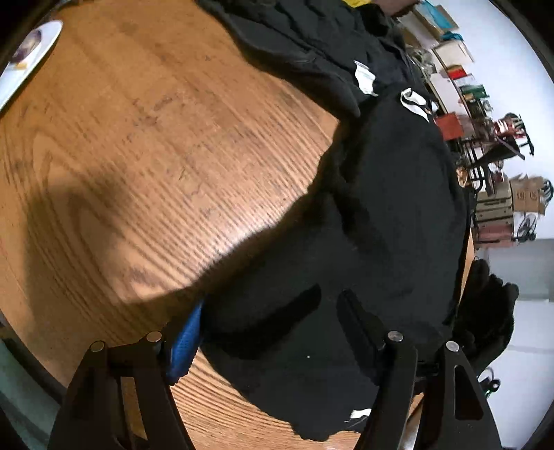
[INFO] the spot at pixel (221, 369) z-depth: 4.1 inches
[INFO] the spot at pixel (199, 317) z-depth: 3.6 inches
[INFO] the spot at pixel (360, 151) z-depth: 5.6 inches
[INFO] the spot at pixel (114, 181) z-depth: 3.3 inches
[INFO] the spot at pixel (217, 363) z-depth: 4.0 inches
[INFO] the spot at pixel (359, 263) z-depth: 5.4 inches
